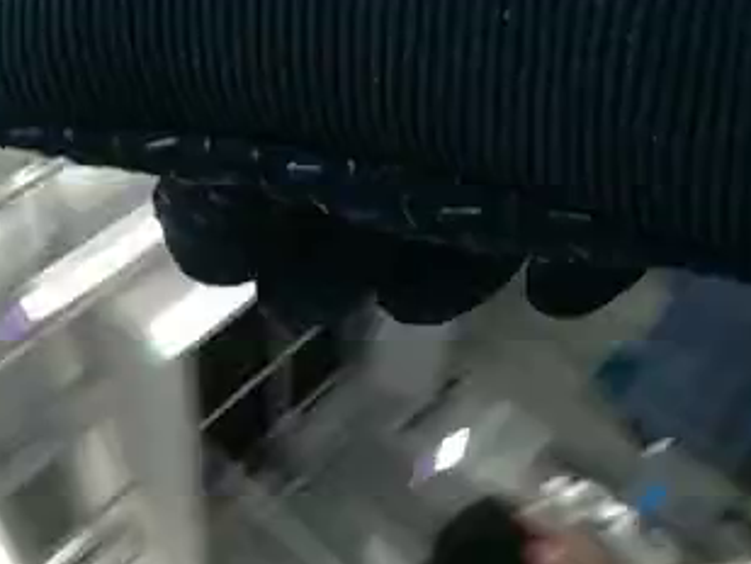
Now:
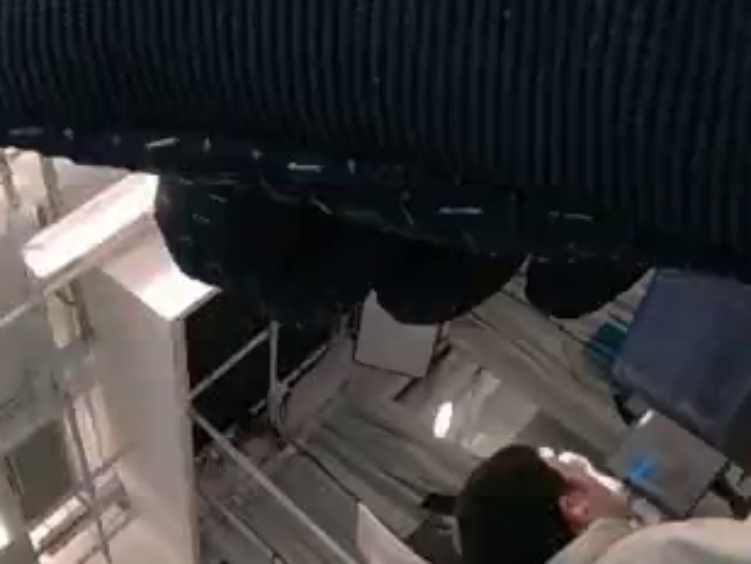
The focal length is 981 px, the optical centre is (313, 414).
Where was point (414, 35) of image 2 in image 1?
moved
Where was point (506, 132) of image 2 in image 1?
on the gripper
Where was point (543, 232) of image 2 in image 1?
on the gripper
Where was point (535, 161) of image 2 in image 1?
on the gripper
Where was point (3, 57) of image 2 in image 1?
on the gripper
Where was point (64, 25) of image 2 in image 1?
on the gripper
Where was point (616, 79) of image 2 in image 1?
on the gripper
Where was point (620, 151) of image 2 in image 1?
on the gripper
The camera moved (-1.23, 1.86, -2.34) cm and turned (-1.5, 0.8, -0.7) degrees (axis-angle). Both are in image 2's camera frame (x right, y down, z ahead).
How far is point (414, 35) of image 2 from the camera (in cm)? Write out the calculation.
In image 1: it moved, so can't triangulate
Depth ≈ 6.6 cm
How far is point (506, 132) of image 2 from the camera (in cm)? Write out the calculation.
In image 1: it moves with the camera, so can't triangulate
Depth ≈ 6.7 cm
